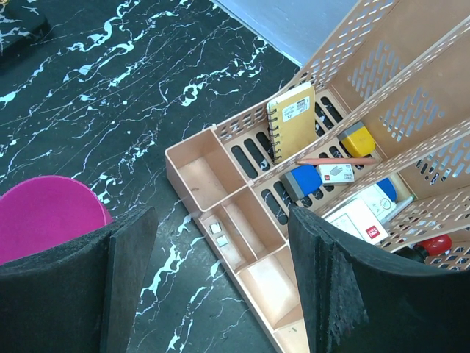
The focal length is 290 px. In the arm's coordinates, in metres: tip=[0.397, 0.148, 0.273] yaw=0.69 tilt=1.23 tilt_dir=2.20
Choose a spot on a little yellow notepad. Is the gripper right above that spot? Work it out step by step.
Little yellow notepad: pixel (293, 121)
Spot straight below the gripper: (192, 256)
Gap right in the image ≈ 0.129 m
Gap up in the image ≈ 0.178 m
Image right, in the arm's axes = (cos(yaw), sin(yaw)) = (cos(0.69), sin(0.69)) = (0.771, 0.637)
Image up, in the arm's axes = (-sin(yaw), cos(yaw)) = (-0.637, 0.771)
Move = gap right × image right + gap up × image up = 0.129 × (0.771, 0.637) + 0.178 × (-0.637, 0.771) = (-0.014, 0.219) m
New position = tip + move = (0.397, 0.148) + (-0.014, 0.219) = (0.383, 0.367) m
Length of the move = √((-0.014)² + 0.219²) = 0.219 m
Lined up (within 0.02 m)? 0.219 ≥ 0.02, so no
